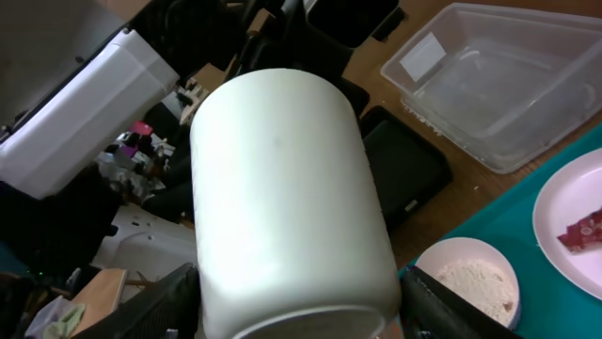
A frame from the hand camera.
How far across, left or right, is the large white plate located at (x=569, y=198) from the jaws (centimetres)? 31.1 right
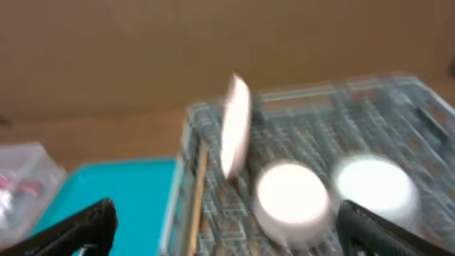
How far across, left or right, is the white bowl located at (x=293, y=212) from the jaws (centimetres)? 9.4 right
